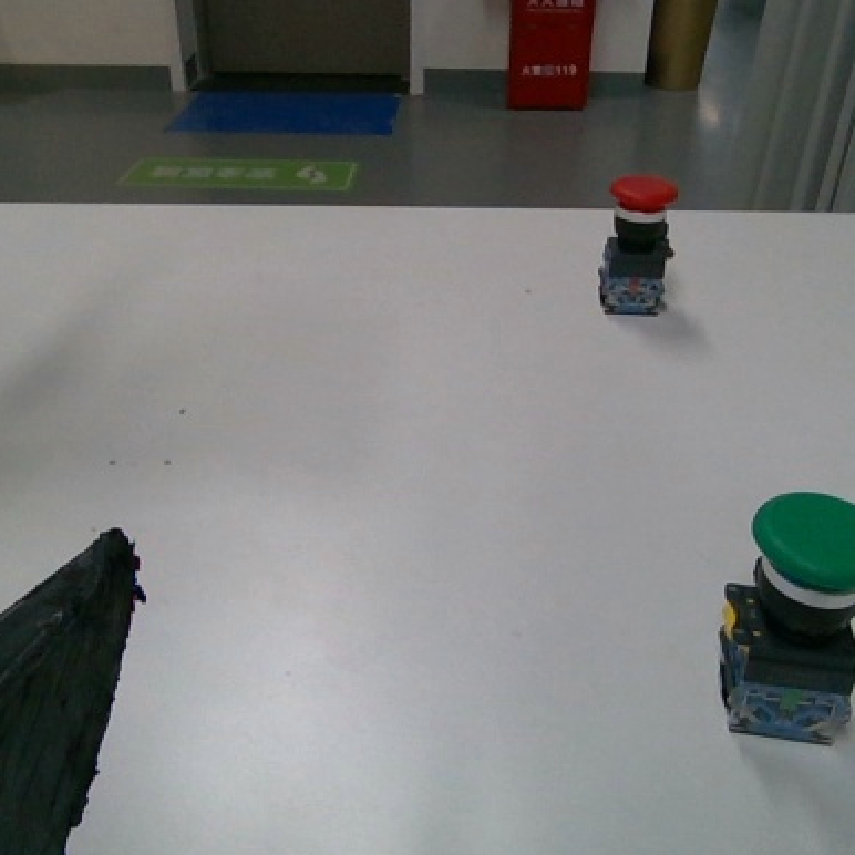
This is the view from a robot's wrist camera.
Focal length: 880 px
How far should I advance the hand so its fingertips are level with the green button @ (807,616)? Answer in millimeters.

Roughly 96 millimeters.

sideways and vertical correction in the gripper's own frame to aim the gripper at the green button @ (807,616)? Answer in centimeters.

Aligning the claw with the green button @ (807,616) in the gripper's own frame takes 9.9 centimeters to the right and 11.0 centimeters down.

